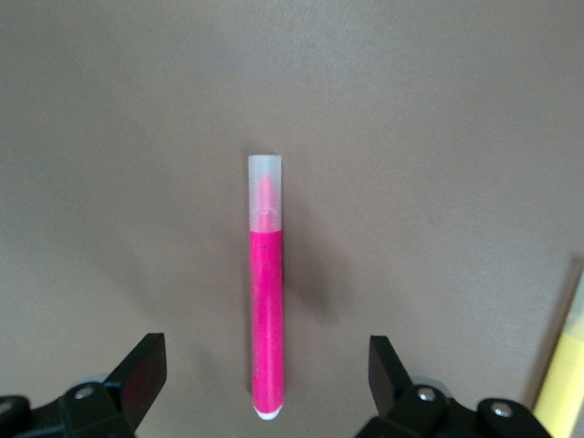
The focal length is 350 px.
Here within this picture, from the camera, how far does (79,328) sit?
19.0cm

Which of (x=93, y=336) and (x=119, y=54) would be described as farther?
(x=93, y=336)

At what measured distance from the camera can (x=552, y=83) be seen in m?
0.159

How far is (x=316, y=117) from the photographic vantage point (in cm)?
16.7

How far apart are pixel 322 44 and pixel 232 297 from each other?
131 mm

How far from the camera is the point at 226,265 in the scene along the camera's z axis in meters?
0.180

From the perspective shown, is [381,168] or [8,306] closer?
[381,168]

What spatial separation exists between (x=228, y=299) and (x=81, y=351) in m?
0.089

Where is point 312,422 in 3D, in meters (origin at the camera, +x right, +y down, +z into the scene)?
(0.010, 0.109, 0.189)

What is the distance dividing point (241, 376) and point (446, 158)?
15.3cm

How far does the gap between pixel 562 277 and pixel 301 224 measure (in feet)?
0.424

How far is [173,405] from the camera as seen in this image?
193 mm

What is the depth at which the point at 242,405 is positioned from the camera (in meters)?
0.191

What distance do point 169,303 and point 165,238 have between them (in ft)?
0.114

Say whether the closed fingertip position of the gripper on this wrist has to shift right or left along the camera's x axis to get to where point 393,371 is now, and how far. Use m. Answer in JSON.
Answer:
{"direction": "right", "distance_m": 0.045}

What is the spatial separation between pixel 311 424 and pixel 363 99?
0.558ft

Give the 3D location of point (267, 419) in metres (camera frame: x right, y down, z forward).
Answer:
(-0.014, 0.108, 0.191)

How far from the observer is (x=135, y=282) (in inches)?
7.27

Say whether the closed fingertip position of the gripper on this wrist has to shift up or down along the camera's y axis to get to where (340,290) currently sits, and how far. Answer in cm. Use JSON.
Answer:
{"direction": "up", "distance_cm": 2.4}

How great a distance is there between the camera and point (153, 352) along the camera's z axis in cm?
13.9

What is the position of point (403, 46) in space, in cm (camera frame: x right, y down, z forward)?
(5.0, -8.0, 16.1)

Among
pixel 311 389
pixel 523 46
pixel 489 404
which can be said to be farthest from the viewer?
pixel 311 389

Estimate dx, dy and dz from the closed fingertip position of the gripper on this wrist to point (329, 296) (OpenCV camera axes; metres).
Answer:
(0.029, -0.021, 0.015)

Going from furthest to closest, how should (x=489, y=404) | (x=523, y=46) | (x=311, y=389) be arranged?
(x=311, y=389) > (x=523, y=46) > (x=489, y=404)

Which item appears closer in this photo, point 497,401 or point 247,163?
point 497,401

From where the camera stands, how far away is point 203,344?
187mm

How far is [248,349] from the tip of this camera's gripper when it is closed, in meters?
0.027
